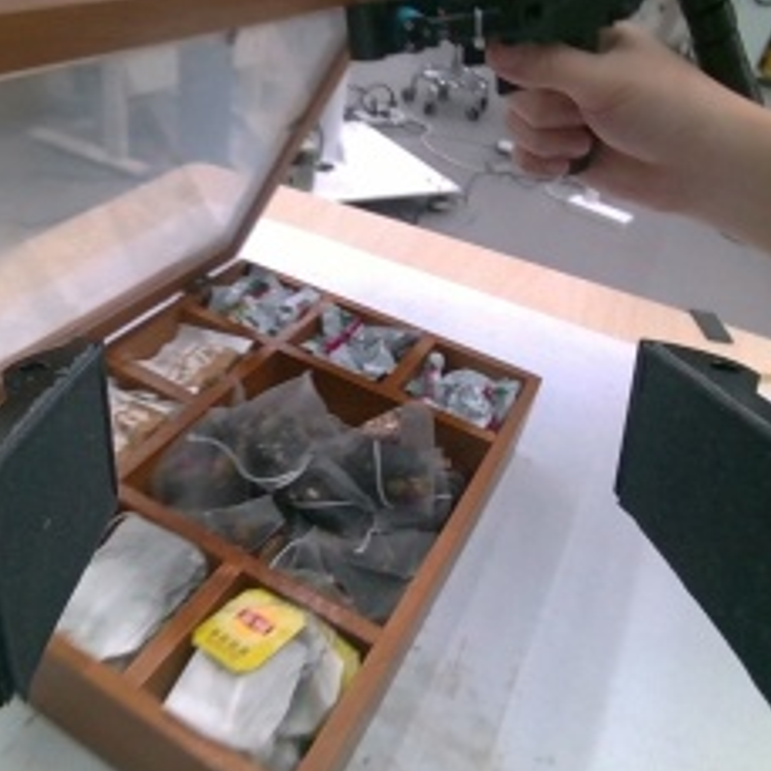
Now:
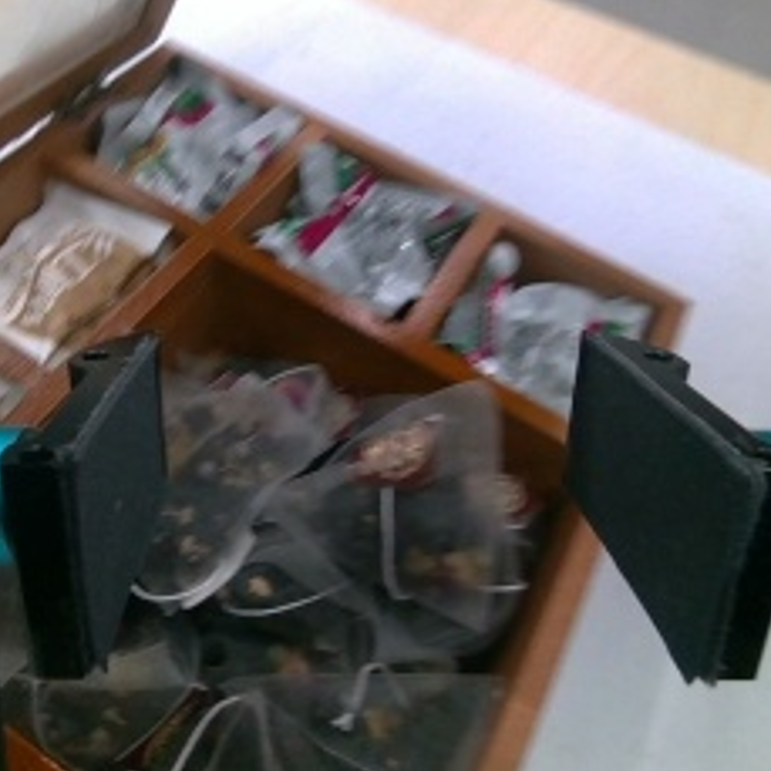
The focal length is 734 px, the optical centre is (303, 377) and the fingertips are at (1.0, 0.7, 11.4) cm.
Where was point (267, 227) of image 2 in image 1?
[305, 342]
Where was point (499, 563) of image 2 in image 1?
[437, 483]
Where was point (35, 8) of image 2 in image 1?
[174, 236]
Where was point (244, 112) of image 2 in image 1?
[287, 291]
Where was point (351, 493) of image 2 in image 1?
[358, 447]
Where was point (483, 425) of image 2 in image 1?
[425, 422]
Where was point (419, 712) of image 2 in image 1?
[396, 549]
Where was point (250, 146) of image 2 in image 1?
[293, 306]
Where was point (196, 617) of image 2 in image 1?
[280, 499]
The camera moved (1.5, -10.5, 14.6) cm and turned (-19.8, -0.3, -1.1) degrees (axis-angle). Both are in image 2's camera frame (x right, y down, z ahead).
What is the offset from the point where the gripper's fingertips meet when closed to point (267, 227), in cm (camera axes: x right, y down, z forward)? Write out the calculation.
Match in image 1: (305, 342)
Lens distortion: small
With the camera's turn undone = (305, 342) rotated by (19.8, 0.3, 1.1) degrees = (313, 73)
Shift in y = 73 − 227 = -154 px
Pixels from centre = 73 − 377 = -304 px
Depth = (focal length × move down − pixels from centre × move ahead) ÷ shift = (734 × (-10.5) − (-304) × 14.6) ÷ (-154) = (-7707 − (-4438.4)) ÷ (-154) = -3268.6 ÷ (-154) = 21.2 cm
Right of the camera = (x − centre x) × depth ÷ focal length = (267 − 303) × 21.2 ÷ 734 = -1.0 cm
Down from the camera = (y − centre y) × depth ÷ focal length = (227 − 377) × 21.2 ÷ 734 = -4.3 cm
Offset = (right, down, depth) − fingertips = (-1.0, -4.3, 21.2) − (1.0, 0.7, 11.4) = (-2.0, -5.0, 9.8) cm
Between the fingers? no
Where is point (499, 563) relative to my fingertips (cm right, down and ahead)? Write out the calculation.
Match in image 1: (437, 483)
Lens distortion: small
With the camera's turn undone = (437, 483) rotated by (19.8, 0.3, 1.1) degrees = (443, 229)
Shift in y = 229 − 563 = -334 px
Pixels from centre = 229 − 377 = -148 px
Depth = (focal length × move down − pixels from centre × move ahead) ÷ shift = (734 × (-10.5) − (-148) × 14.6) ÷ (-334) = (-7707 − (-2160.8)) ÷ (-334) = -5546.2 ÷ (-334) = 16.6 cm
Right of the camera = (x − centre x) × depth ÷ focal length = (499 − 303) × 16.6 ÷ 734 = 4.4 cm
Down from the camera = (y − centre y) × depth ÷ focal length = (563 − 377) × 16.6 ÷ 734 = 4.2 cm
Offset = (right, down, depth) − fingertips = (4.4, 4.2, 16.6) − (1.0, 0.7, 11.4) = (3.4, 3.5, 5.2) cm
Between the fingers? no
